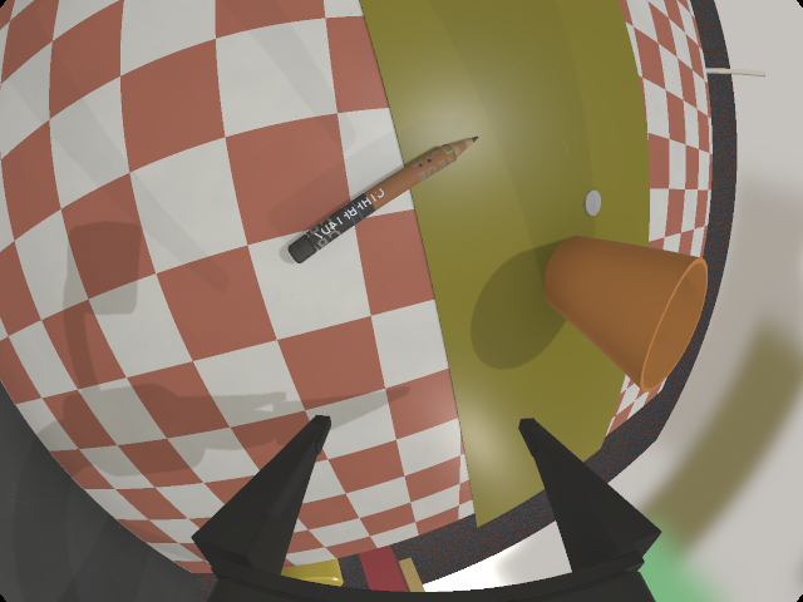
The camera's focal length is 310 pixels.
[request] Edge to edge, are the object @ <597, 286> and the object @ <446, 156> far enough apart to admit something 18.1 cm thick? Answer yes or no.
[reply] no
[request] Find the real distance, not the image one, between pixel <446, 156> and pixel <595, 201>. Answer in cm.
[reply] 14.0
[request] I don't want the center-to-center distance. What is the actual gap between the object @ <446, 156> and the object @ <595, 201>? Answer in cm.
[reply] 10.8
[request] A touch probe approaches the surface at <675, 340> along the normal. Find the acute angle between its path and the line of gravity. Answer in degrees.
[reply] 82
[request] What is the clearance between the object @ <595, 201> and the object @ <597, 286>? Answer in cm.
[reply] 1.8
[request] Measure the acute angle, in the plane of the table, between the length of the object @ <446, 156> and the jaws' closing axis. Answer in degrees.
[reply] 32
